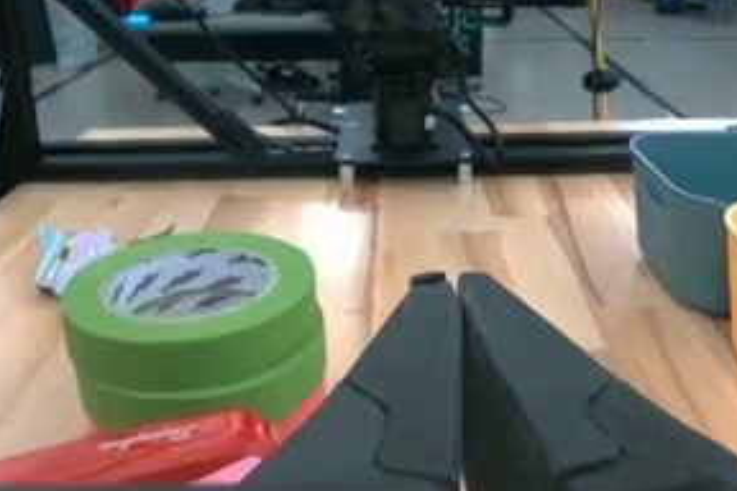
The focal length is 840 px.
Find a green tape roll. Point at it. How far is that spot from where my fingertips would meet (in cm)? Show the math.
Where the fingertips would meet: pixel (460, 311), depth ≈ 10.9 cm
Green tape roll: pixel (193, 313), depth ≈ 37.2 cm
Forward = object depth - fingertip depth = 37.2 - 10.9 = 26.3 cm
Right of the fingertips ≈ -9.4 cm
Down from the fingertips ≈ 4.6 cm
Distance = √(forward² + right² + down²) = √(26.3² + (-9.4)² + 4.6²) = 28.3 cm
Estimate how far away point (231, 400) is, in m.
0.36
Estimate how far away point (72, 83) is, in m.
4.54
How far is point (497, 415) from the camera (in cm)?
7.9
